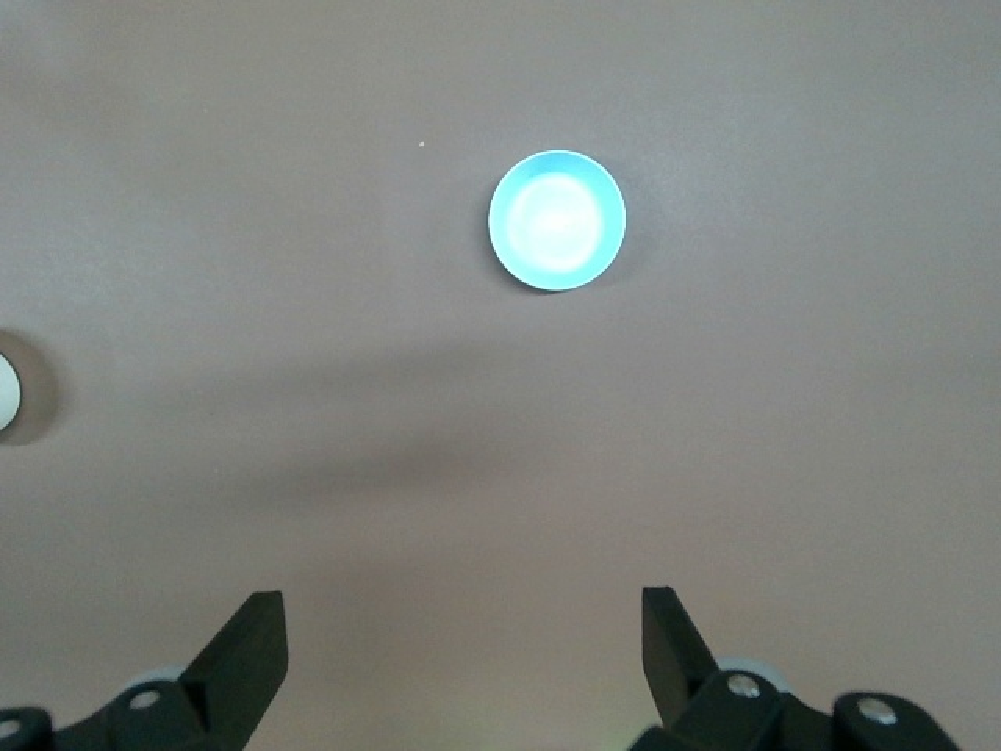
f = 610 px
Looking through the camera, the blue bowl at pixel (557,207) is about 565 mm away.
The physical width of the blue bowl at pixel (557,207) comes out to 123 mm.
